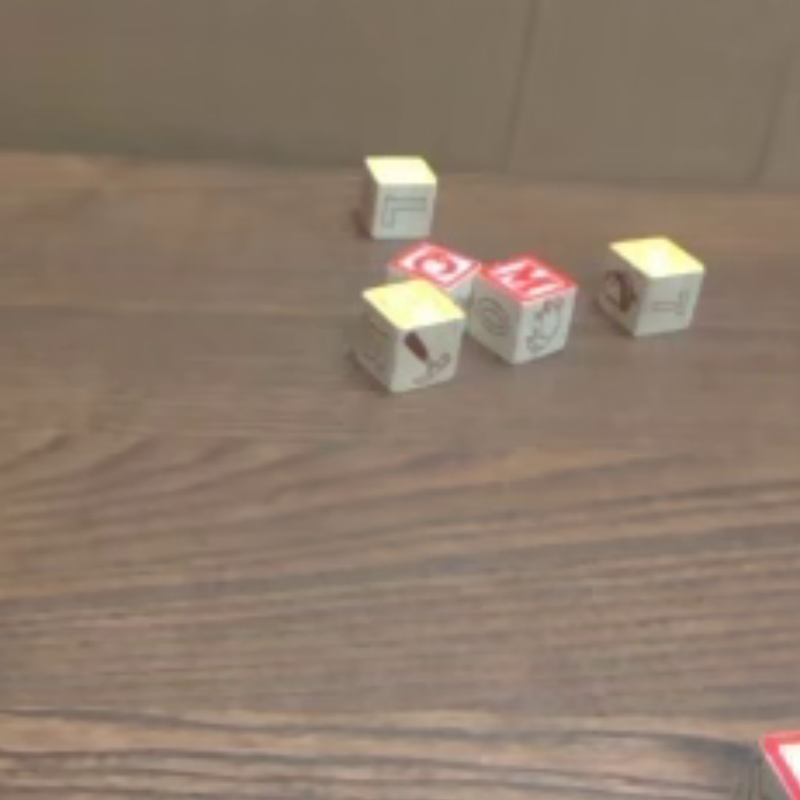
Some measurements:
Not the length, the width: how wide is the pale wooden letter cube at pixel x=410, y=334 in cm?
It measures about 4.1 cm.

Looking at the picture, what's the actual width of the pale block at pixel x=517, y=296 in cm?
Close to 4.0 cm.

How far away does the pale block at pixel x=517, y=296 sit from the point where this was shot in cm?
44.7 cm, roughly.

